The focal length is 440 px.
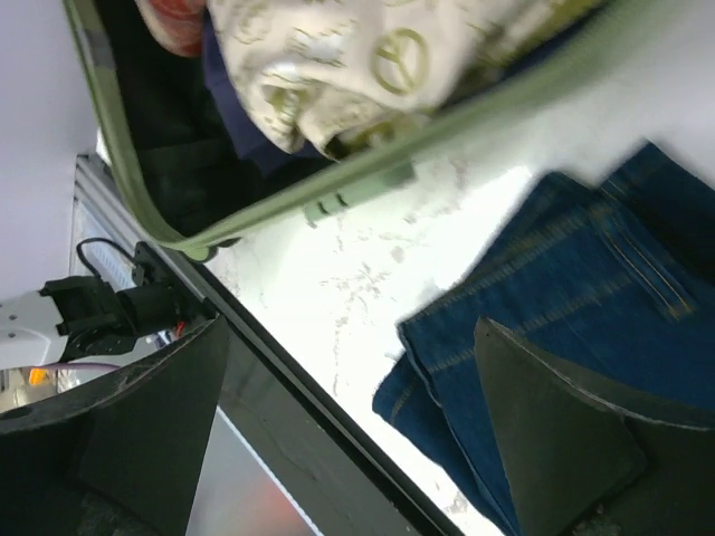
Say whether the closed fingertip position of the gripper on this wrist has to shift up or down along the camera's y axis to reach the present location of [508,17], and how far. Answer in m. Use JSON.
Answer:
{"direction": "up", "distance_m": 0.127}

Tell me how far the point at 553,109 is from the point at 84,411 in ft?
0.899

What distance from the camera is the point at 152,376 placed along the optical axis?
96 mm

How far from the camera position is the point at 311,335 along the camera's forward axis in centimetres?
43.0

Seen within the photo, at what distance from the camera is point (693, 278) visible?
0.656 feet

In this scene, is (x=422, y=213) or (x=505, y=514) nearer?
(x=505, y=514)

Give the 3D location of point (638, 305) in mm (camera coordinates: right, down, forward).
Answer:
(141, 18, 215)

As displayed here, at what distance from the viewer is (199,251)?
0.347 meters

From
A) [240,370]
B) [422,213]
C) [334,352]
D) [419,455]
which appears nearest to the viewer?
[422,213]

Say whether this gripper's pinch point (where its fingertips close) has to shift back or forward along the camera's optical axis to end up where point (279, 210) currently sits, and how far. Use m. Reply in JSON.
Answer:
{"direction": "forward", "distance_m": 0.109}

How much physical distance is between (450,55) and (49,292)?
0.465 m

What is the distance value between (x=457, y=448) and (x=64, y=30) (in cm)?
69.0

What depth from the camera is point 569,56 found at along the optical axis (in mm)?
150

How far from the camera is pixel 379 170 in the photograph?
0.209m

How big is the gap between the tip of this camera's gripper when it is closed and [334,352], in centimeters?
27.2

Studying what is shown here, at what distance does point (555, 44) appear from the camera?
0.189 m

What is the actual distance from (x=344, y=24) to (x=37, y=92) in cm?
57.5

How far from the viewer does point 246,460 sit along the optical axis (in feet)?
1.776

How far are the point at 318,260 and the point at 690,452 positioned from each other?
14.12 inches

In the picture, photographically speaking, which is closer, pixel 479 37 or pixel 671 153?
pixel 479 37

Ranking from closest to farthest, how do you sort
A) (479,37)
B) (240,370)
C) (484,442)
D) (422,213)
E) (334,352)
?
(479,37) → (484,442) → (422,213) → (334,352) → (240,370)

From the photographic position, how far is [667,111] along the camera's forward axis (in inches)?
8.90

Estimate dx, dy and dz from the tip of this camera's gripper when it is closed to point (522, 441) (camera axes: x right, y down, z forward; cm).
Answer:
(4.3, 2.2, -4.1)

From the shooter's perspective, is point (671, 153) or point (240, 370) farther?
point (240, 370)

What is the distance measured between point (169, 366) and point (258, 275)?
36.4 cm

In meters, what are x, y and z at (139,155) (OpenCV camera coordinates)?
(-0.188, -0.099, 0.378)

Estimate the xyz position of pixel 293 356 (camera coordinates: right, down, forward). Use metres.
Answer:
(-0.064, 0.091, 0.454)
